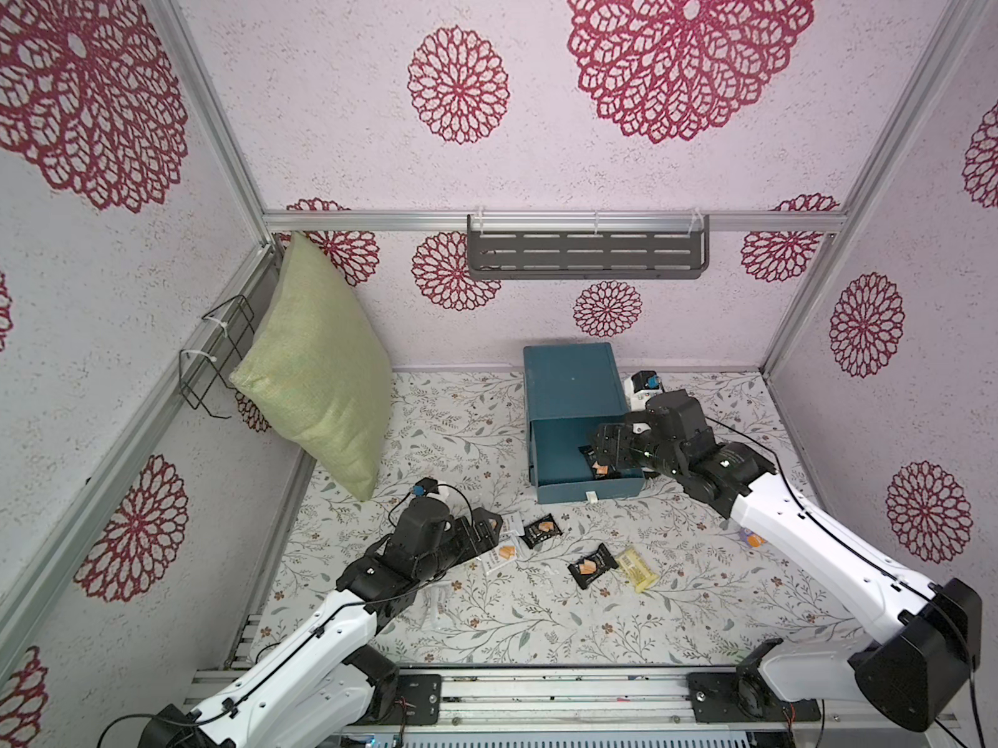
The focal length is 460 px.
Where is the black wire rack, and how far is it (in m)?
(206, 375), 0.770 m
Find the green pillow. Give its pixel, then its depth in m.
(330, 401), 0.859 m
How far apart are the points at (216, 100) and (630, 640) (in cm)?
117.4
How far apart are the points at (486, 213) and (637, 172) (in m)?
0.305
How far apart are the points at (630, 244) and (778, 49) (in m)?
0.369
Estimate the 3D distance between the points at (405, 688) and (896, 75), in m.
1.318
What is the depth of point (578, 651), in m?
0.806
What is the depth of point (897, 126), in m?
0.813
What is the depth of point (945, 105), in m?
0.767
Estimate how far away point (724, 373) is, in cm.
124.2
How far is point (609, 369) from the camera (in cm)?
92.7
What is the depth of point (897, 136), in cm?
81.7
